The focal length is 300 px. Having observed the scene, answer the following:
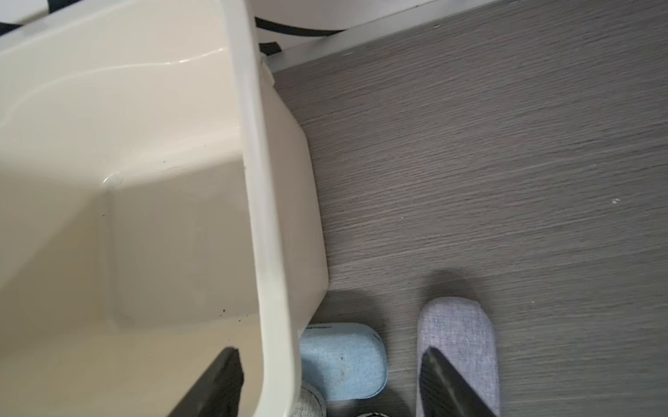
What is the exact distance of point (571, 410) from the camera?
252 millimetres

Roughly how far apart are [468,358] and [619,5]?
325 millimetres

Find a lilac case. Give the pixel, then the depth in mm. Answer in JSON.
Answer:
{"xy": [456, 328], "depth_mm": 248}

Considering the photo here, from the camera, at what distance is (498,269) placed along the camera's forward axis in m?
0.27

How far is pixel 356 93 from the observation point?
1.049 feet

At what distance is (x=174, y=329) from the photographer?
335 mm

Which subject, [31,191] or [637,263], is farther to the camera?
[31,191]

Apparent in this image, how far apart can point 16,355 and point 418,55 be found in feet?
1.51

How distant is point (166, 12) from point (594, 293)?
0.38 meters

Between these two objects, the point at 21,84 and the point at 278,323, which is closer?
the point at 278,323

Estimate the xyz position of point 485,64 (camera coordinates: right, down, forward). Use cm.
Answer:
(15.0, -13.4, 28.9)

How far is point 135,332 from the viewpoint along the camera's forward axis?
34.7 centimetres

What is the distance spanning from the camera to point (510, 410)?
0.26 metres

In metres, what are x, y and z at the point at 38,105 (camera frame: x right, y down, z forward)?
(-0.242, -0.080, 0.248)

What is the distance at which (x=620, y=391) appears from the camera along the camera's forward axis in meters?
0.24

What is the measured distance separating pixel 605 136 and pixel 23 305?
0.55m

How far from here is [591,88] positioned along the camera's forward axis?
264mm

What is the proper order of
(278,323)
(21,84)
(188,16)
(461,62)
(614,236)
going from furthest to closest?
1. (461,62)
2. (614,236)
3. (21,84)
4. (188,16)
5. (278,323)
